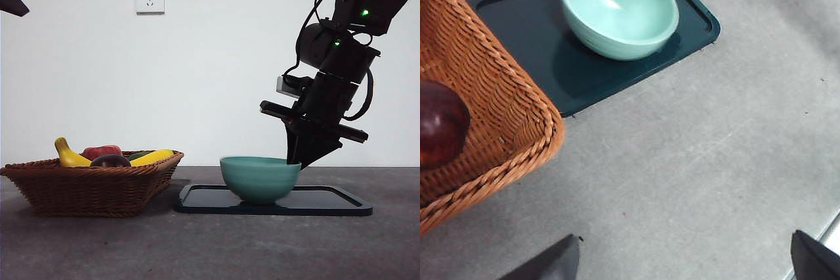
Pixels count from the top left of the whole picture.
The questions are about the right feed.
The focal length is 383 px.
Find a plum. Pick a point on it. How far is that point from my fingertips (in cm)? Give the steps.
Where the fingertips would meet: pixel (689, 243), depth: about 12.3 cm
Plum: pixel (436, 120), depth: about 27.0 cm
Ahead = object depth - fingertip depth = 27.0 - 12.3 = 14.7 cm
Right of the fingertips: about -17.6 cm
Down from the fingertips: about -5.1 cm
Distance = sqrt(ahead^2 + right^2 + down^2) = sqrt(14.7^2 + (-17.6)^2 + (-5.1)^2) = 23.5 cm
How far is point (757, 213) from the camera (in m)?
0.402
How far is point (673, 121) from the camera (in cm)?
42.0
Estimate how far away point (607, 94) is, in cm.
40.2
